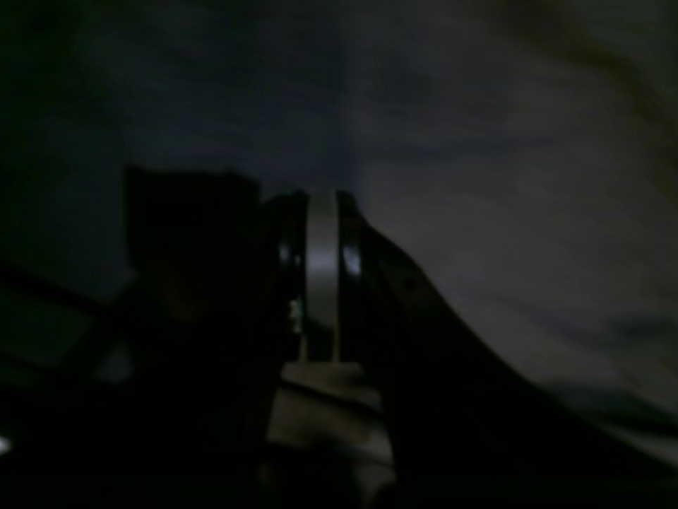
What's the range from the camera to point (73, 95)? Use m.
0.108 metres, roughly.
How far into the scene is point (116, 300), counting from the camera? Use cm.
About 11.9 centimetres from the camera.
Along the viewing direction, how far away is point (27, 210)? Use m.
Estimated at 0.110 metres.
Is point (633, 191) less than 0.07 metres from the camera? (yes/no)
No
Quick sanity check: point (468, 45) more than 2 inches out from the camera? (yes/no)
Yes
